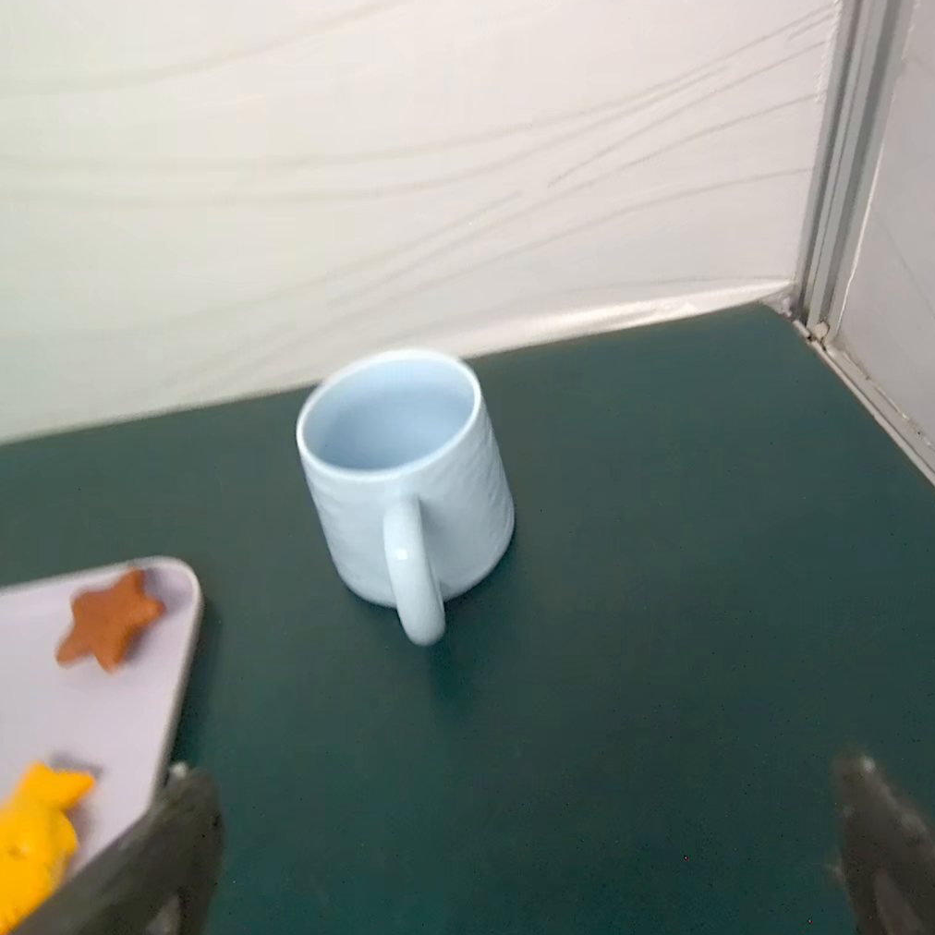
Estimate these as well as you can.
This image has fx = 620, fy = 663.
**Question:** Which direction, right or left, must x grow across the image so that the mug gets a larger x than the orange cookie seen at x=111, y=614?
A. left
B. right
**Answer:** B

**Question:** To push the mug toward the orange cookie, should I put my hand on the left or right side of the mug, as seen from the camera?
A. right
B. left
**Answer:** A

